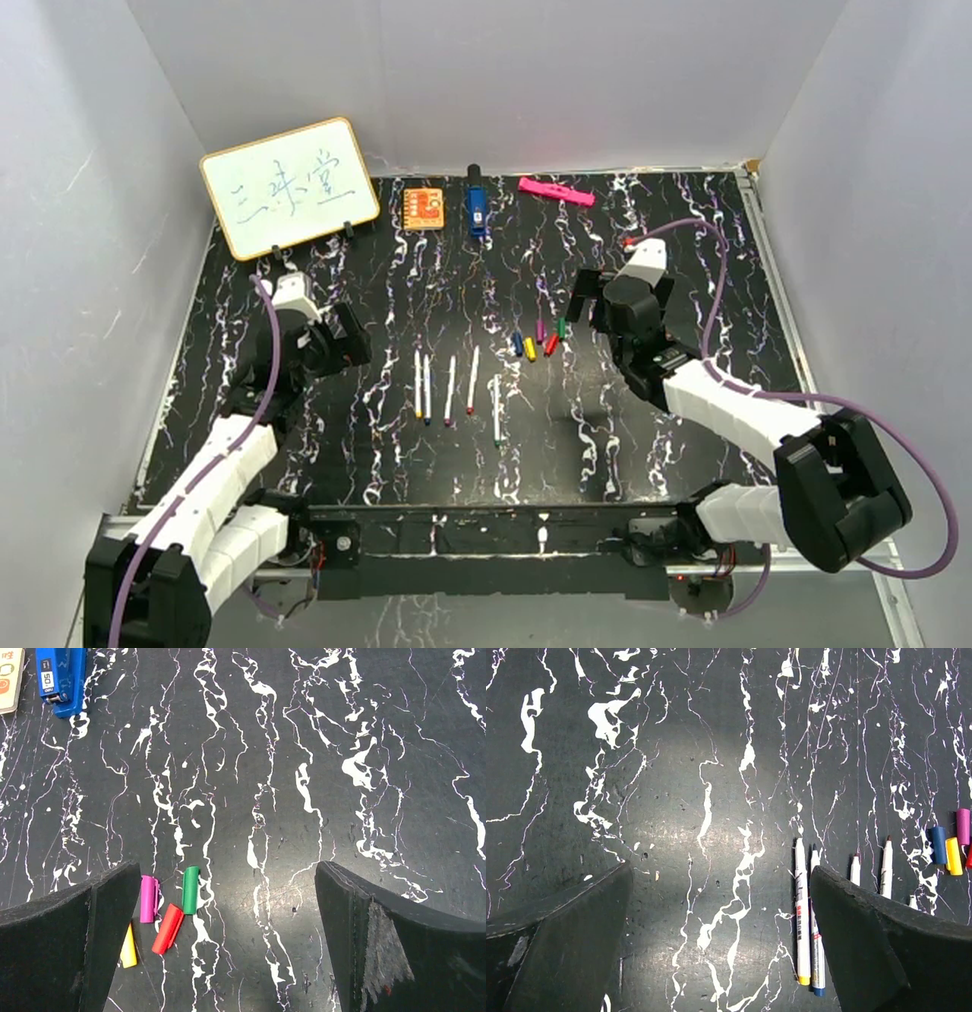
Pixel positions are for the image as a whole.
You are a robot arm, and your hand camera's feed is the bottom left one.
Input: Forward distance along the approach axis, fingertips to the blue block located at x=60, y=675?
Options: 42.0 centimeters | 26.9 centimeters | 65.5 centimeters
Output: 26.9 centimeters
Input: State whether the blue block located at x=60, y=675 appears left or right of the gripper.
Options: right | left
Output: left
